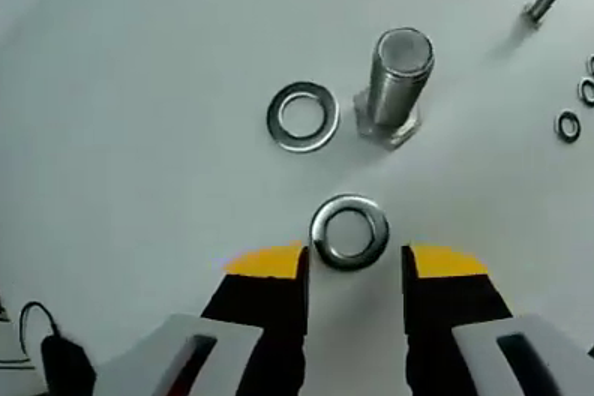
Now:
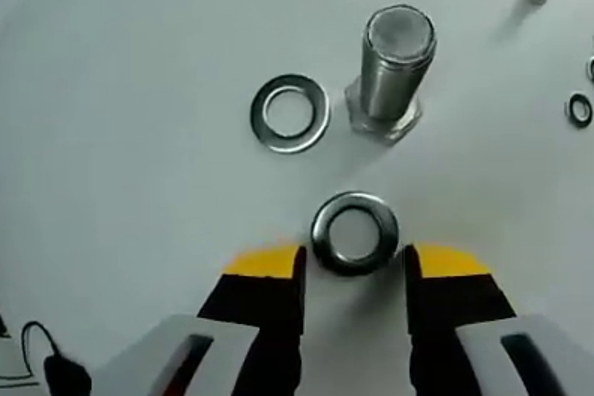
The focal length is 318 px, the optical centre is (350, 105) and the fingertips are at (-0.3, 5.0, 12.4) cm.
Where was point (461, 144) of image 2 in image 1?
[455, 153]
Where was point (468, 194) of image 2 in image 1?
[459, 200]
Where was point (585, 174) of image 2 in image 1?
[572, 187]
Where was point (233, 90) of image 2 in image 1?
[252, 94]
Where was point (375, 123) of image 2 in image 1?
[380, 129]
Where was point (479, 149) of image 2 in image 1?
[471, 158]
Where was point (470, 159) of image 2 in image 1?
[462, 167]
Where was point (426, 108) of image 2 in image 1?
[427, 118]
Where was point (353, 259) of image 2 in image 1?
[347, 255]
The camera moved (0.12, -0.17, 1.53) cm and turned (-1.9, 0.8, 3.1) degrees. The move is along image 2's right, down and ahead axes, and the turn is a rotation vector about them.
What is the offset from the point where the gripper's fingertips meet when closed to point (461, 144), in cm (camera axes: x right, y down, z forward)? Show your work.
In image 1: (455, 153)
Lens distortion: small
Without the rotation = (455, 153) rotated by (1.9, -0.8, -3.1) degrees = (452, 137)
Parallax in x = 452 - 461 = -9 px, too small to triangulate
Depth ≈ 13.7 cm
Right of the camera ≈ 5.0 cm
Down from the camera ≈ 1.8 cm
From the fingertips = (right, down, depth) - fingertips = (5.0, 1.8, 13.7) - (-0.3, 5.0, 12.4) = (5.3, -3.2, 1.3) cm
Between the fingers? no
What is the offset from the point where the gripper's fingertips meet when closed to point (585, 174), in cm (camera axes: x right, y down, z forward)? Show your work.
In image 1: (572, 187)
Lens distortion: too large to triangulate
Depth ≈ 13.1 cm
Right of the camera ≈ 12.4 cm
Down from the camera ≈ 3.7 cm
From the fingertips = (right, down, depth) - fingertips = (12.4, 3.7, 13.1) - (-0.3, 5.0, 12.4) = (12.7, -1.3, 0.7) cm
Between the fingers? no
